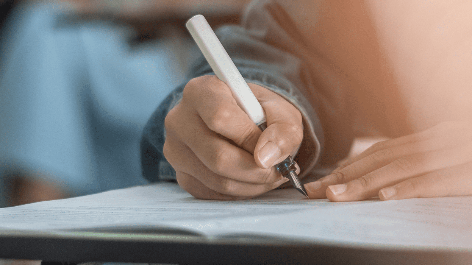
Question: Measure the white pen at x=236, y=85 to the metal pen nib at x=291, y=174, straight line. Measure in cm.
Answer: 6.2 centimetres

Question: distance from camera to the white pen at x=236, y=85 in cm?
Answer: 27.7 centimetres

Question: Would the spot at x=364, y=192 be farther from the viewpoint than the spot at x=3, y=237? Write 1 for yes and 0 for no.
Answer: 1

Question: what depth is the spot at x=456, y=162 at
Measure in cm.
Answer: 28.0 centimetres

Question: Tell me the distance between the camera and the metal pen nib at x=291, y=174. Measure in cm.
Answer: 27.2 centimetres

Question: camera to the spot at x=175, y=247 distance pls
Measure in cm.
Answer: 18.0 centimetres

Question: Distance from the spot at x=364, y=192 to the spot at x=456, y=162 in cm?
Answer: 6.1 centimetres

